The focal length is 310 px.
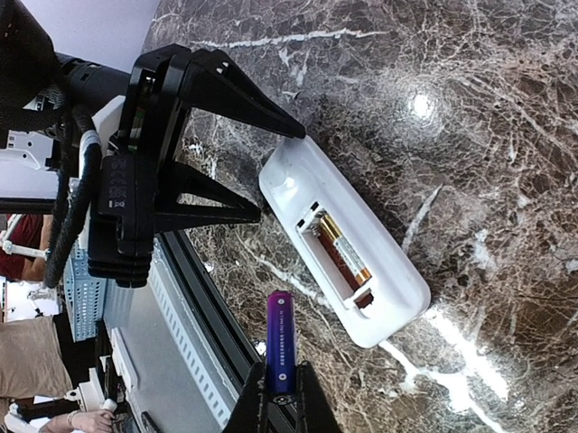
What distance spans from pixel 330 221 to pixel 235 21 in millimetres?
238

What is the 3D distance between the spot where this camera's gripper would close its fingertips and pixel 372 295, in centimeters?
6.5

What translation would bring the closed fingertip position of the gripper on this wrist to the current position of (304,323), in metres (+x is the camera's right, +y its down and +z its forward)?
(0.016, 0.018, 0.103)

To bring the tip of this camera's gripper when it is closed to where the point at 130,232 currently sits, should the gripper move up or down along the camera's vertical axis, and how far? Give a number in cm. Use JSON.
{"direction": "up", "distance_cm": 4.7}

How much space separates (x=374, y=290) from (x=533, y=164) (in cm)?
9.4

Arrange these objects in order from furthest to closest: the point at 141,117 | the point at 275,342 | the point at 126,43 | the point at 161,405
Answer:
1. the point at 126,43
2. the point at 161,405
3. the point at 141,117
4. the point at 275,342

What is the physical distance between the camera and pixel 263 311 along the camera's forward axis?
227 millimetres

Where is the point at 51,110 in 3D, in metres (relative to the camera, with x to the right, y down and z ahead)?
(-0.133, -0.062, 0.138)

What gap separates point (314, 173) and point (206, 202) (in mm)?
151

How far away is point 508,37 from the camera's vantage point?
103 millimetres

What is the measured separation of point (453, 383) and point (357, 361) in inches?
2.36

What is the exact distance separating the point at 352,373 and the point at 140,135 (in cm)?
18.3

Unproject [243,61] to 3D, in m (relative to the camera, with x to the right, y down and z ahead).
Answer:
(-0.034, -0.140, 0.254)

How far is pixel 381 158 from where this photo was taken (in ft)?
0.521

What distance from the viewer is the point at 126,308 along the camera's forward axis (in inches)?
19.63

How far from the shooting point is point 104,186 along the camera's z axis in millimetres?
101

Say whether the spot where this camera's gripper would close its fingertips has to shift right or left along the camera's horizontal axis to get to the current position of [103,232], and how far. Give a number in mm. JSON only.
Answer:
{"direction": "left", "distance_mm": 61}

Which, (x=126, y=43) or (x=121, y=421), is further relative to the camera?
(x=121, y=421)

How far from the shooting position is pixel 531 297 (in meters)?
0.101

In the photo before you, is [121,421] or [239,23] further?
[121,421]

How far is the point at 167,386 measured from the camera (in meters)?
0.371

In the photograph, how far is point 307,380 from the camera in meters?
0.079

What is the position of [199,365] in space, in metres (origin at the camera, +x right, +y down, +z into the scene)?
(-0.087, 0.159, 0.297)

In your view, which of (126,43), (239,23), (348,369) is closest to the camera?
(348,369)

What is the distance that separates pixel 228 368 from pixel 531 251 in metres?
0.257

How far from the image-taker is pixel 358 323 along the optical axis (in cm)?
14.3

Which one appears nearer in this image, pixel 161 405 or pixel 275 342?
pixel 275 342
